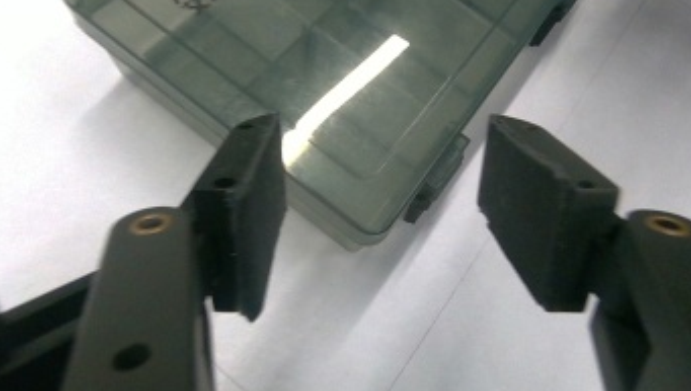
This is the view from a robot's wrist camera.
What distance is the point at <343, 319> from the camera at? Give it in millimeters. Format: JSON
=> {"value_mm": 168}
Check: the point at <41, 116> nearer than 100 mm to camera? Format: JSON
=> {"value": false}
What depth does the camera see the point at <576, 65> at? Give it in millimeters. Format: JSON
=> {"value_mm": 223}
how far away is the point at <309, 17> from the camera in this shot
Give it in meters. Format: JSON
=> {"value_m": 0.161}
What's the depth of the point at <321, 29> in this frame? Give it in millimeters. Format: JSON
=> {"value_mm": 160}
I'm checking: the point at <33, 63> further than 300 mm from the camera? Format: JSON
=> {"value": false}
